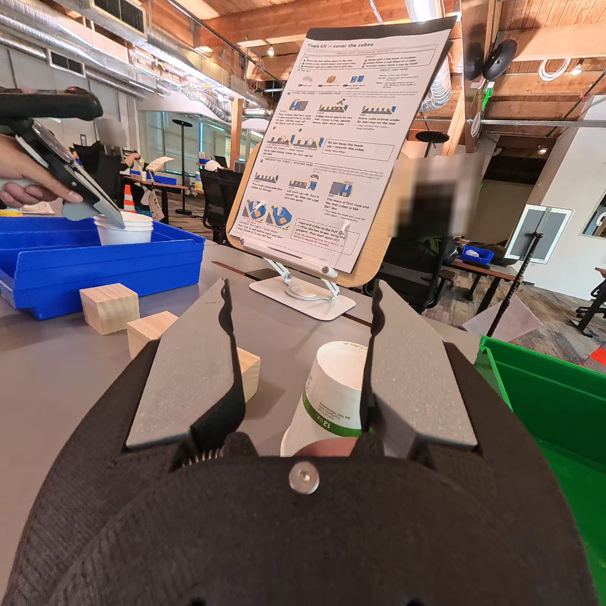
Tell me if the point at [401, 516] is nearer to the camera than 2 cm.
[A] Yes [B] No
B
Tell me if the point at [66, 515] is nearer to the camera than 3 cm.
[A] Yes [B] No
B
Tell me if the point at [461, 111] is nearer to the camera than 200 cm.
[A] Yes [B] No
B
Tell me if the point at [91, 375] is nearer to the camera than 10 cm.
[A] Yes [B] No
B
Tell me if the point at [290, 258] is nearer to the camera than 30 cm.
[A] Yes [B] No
B
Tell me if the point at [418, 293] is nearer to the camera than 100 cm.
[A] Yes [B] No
B
